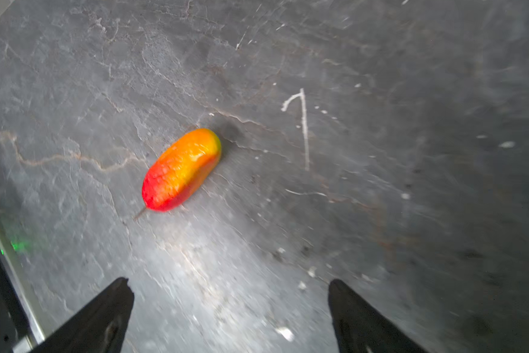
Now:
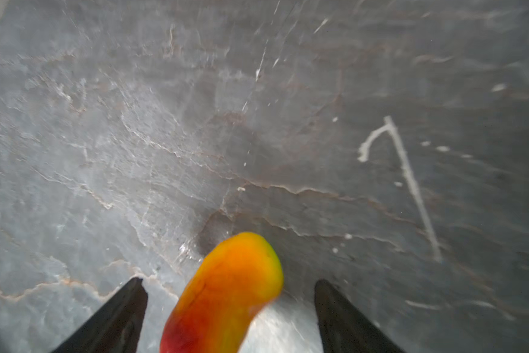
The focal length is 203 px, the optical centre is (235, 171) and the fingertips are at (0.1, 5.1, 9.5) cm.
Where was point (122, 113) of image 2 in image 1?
[142, 49]
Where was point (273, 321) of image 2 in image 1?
[212, 193]
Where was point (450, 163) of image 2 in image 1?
[325, 120]
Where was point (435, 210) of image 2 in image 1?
[312, 143]
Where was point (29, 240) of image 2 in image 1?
[52, 124]
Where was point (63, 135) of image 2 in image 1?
[94, 55]
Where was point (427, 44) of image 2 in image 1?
[331, 53]
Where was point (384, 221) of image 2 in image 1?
[286, 145]
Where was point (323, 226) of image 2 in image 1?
[253, 143]
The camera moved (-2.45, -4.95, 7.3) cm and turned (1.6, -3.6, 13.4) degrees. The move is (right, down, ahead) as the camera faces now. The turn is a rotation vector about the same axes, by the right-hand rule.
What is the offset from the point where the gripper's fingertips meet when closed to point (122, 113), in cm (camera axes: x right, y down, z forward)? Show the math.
Match in image 1: (142, 49)
Lens distortion: small, but non-square pixels can throw off triangulation
Depth ≈ 15.0 cm
Right of the camera ≈ -8.4 cm
Down from the camera ≈ -4.0 cm
Offset = (right, down, depth) - fingertips = (-8.4, -4.0, 15.0) - (0.1, 5.1, 9.5) = (-8.5, -9.1, 5.5) cm
Between the fingers? no
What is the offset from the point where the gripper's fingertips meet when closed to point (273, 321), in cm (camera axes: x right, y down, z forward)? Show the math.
Match in image 1: (212, 193)
Lens distortion: small
Without the rotation = (212, 193) rotated by (-1.6, 3.6, -13.4) degrees = (231, 202)
Parallax in y = 202 - 321 = -119 px
Pixels from centre = 202 - 171 = 31 px
Depth = (focal length · move down - pixels from centre · move ahead) / parallax = (203 · (-4.95) - 31 · 7.3) / (-119) = (-1004.85 - 226.3) / (-119) = -1231.15 / (-119) = 10.3 cm
Right of the camera ≈ 1.9 cm
Down from the camera ≈ 7.1 cm
Offset = (right, down, depth) - fingertips = (1.9, 7.1, 10.3) - (0.1, 5.1, 9.5) = (1.8, 2.0, 0.8) cm
Between the fingers? no
